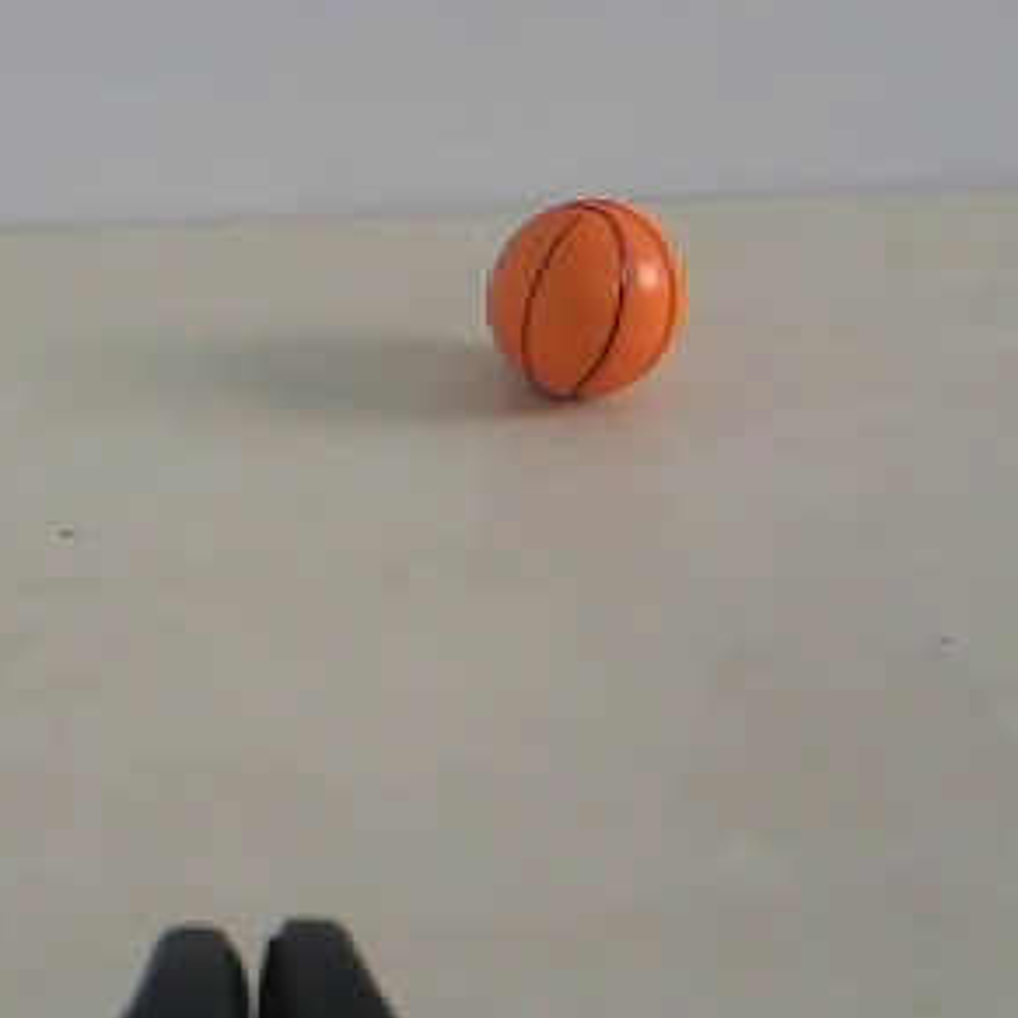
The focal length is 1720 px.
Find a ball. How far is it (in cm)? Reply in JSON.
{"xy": [585, 292], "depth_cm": 51.8}
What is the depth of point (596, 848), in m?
0.375
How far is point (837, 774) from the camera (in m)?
0.393
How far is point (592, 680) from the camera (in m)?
0.424
